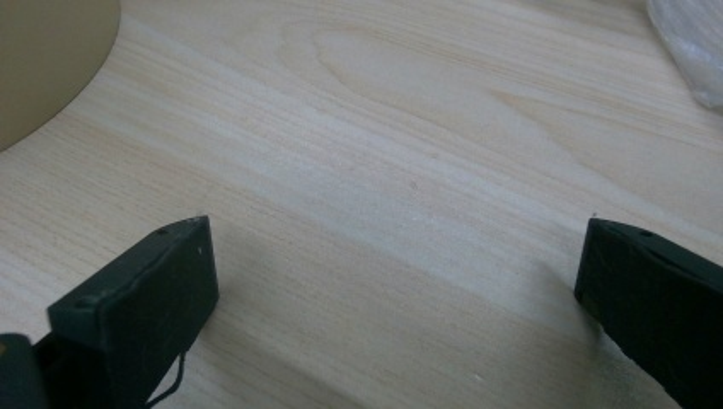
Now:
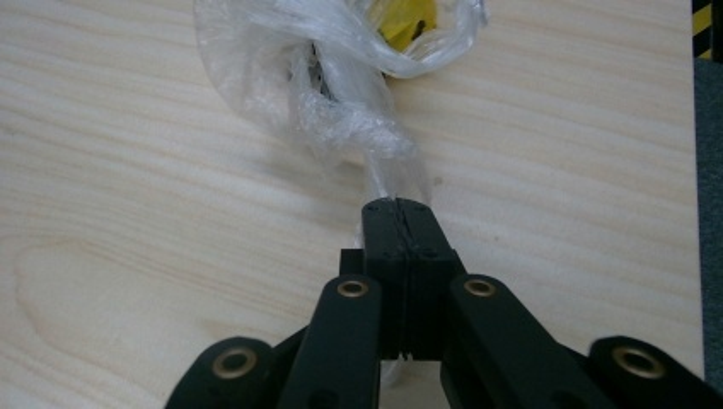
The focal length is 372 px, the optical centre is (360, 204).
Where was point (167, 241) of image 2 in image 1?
[446, 36]
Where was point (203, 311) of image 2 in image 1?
[490, 84]
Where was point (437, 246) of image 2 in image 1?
on the gripper
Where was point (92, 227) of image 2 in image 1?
[375, 21]
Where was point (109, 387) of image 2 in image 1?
[416, 126]
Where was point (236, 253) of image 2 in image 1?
[510, 50]
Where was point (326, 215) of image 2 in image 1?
[587, 34]
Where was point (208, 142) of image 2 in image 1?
out of view
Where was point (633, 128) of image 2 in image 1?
out of view
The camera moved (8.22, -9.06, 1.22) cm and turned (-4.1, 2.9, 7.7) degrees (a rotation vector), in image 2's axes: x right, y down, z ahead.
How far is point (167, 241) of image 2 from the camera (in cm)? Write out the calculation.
Same point in image 1: (446, 36)
Lens distortion: small
Corrected for the turn = (446, 36) rotated by (4.1, -2.9, -7.7) degrees = (404, -5)
Disparity in y = -5 - 241 = -246 px
Pixels from centre = -5 - 204 = -209 px
Depth = (focal length * move down - pixels from centre * move ahead) / disparity = (372 * (-9.06) - (-209) * 1.22) / (-246) = (-3370.32 - (-254.98)) / (-246) = -3115.34 / (-246) = 12.7 cm
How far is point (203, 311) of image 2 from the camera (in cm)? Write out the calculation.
Same point in image 1: (490, 84)
Lens distortion: small
Corrected for the turn = (490, 84) rotated by (4.1, -2.9, -7.7) degrees = (453, 41)
Disparity in y = 41 - 311 = -270 px
Pixels from centre = 41 - 204 = -163 px
Depth = (focal length * move down - pixels from centre * move ahead) / disparity = (372 * (-9.06) - (-163) * 1.22) / (-270) = (-3370.32 - (-198.86)) / (-270) = -3171.46 / (-270) = 11.7 cm
